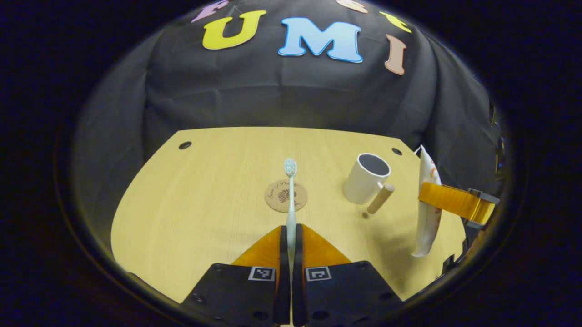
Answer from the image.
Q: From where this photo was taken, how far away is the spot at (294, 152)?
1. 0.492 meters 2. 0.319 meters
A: 1. 0.492 meters
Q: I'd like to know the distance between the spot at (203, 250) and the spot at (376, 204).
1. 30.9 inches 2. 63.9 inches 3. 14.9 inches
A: 3. 14.9 inches
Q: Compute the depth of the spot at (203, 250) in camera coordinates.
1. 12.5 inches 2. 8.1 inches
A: 2. 8.1 inches
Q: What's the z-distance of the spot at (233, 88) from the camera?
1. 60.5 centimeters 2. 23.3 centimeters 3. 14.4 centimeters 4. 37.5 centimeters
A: 1. 60.5 centimeters
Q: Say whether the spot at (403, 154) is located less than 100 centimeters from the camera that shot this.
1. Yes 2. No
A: 1. Yes
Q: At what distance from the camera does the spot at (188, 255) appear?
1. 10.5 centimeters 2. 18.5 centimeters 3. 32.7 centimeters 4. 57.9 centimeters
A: 2. 18.5 centimeters
